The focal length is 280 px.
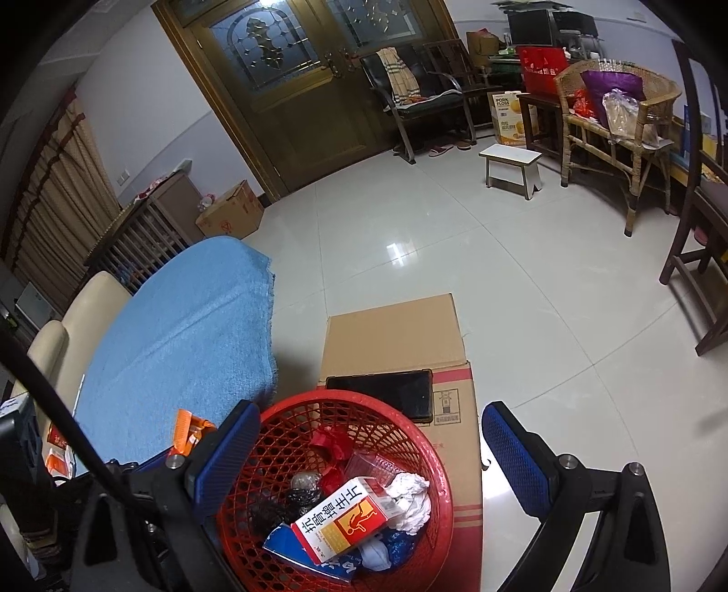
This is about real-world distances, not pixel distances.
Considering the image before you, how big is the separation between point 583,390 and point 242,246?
0.96 metres

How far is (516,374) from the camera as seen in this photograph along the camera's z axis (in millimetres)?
764

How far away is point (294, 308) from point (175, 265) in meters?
0.74

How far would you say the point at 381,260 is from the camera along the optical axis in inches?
51.54

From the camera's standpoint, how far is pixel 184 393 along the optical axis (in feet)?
0.92

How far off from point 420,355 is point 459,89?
210.8 centimetres

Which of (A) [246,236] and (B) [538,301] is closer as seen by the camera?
(B) [538,301]

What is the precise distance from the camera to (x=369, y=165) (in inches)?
85.34

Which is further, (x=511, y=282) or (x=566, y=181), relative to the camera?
(x=566, y=181)

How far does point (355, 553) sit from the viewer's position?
0.20m

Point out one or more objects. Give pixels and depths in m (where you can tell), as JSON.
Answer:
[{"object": "basket", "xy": [427, 450], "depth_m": 0.208}, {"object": "dark tablet", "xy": [380, 394]}, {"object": "cardboard box", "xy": [391, 337], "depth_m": 0.450}]

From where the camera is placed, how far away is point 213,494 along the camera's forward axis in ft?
0.21

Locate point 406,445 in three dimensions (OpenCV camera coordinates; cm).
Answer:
(3.7, 12.2, 25.2)

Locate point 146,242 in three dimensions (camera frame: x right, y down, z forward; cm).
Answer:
(-184.1, -63.8, 171.7)

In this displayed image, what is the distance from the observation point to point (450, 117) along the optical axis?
6.363ft

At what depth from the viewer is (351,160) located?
2.35 metres

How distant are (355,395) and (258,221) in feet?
7.89

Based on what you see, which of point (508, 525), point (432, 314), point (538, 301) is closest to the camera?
point (432, 314)
